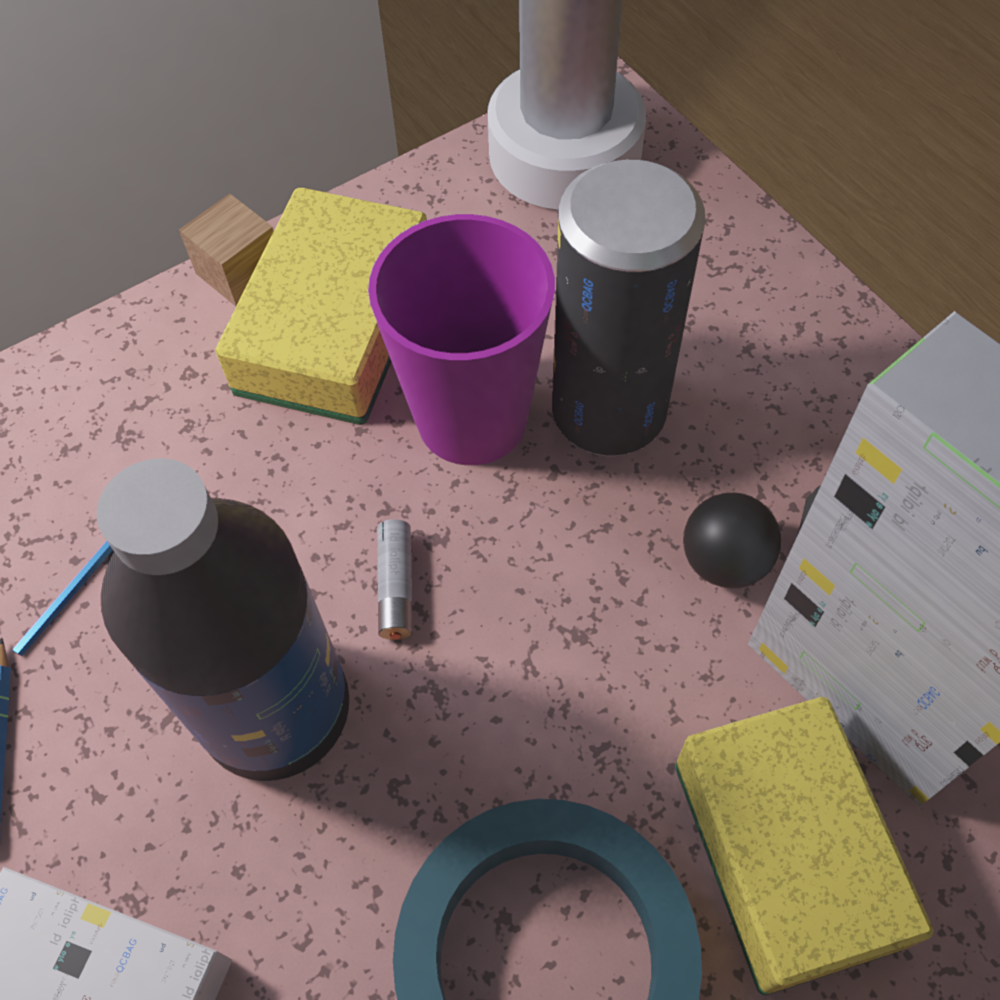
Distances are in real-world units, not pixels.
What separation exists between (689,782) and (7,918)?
0.25m

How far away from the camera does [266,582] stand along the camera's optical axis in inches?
13.30

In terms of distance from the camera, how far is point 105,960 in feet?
1.26

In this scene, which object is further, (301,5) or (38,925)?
(301,5)

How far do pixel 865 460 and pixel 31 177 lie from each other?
0.75m

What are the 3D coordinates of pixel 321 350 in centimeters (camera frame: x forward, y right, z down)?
(49.6, -7.9, -6.6)

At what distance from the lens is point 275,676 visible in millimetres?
360

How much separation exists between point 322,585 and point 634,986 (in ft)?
0.66

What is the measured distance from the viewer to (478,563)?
1.583 ft

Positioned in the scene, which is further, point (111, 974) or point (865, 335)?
point (865, 335)

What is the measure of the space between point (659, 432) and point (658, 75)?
1.48m

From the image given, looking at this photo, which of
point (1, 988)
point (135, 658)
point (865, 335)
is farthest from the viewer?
point (865, 335)

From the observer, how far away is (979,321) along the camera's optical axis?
5.134 ft

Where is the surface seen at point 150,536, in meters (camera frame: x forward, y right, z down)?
(0.302, -0.094, 0.010)

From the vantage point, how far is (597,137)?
21.90 inches

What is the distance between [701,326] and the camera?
542 mm

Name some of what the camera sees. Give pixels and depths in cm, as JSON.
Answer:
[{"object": "bottle", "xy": [220, 621], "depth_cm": 32.9}]

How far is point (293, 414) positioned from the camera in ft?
1.71
